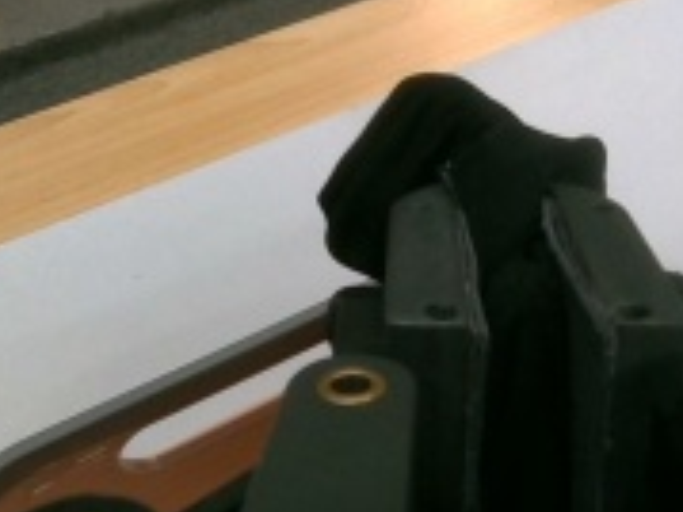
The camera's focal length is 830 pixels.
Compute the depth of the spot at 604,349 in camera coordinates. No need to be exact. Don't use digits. eight centimetres
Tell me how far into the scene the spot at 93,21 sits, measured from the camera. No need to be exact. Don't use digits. one hundred forty centimetres
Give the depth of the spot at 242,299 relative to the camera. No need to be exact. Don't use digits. thirty-five centimetres
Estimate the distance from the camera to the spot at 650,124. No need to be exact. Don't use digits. forty-one centimetres
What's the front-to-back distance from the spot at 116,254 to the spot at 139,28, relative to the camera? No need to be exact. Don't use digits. one hundred four centimetres
